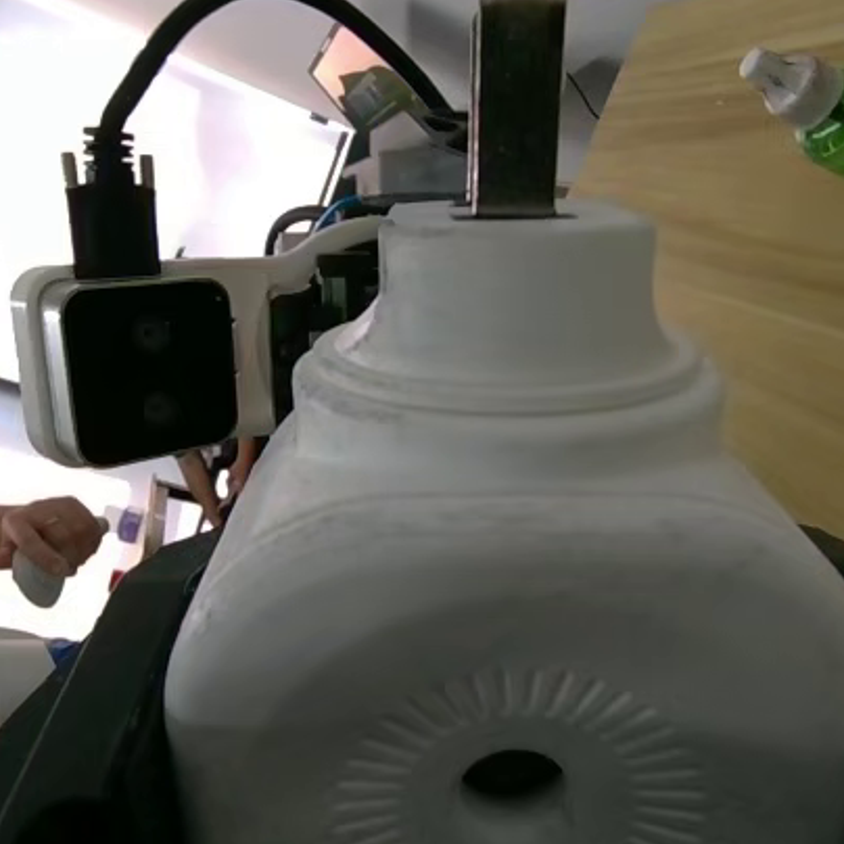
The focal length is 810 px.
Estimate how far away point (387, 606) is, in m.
0.059
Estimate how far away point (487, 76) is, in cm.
6.8
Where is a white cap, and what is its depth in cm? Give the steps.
Pixel: (803, 86)
Edges: (743, 60), (834, 106)
Size in the image = √((834 - 743)² + (106 - 60)²) = 102 px
True size ≈ 4.7 cm
Depth = focal length · true size / size in the image = 810 · 4.7 / 102 = 37.3 cm
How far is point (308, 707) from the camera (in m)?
0.061
